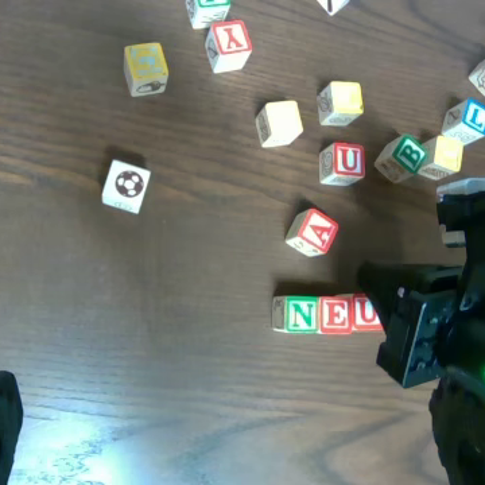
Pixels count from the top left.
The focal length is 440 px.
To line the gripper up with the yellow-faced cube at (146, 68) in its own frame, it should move 6 centimetres left and 4 centimetres up.
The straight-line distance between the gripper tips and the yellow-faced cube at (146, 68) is 32 centimetres.
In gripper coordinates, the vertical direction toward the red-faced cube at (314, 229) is down.
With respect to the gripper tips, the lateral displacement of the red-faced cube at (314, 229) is 8 centimetres right.
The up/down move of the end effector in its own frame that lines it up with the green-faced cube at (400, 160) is 4 centimetres down.
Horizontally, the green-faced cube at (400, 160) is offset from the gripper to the right.
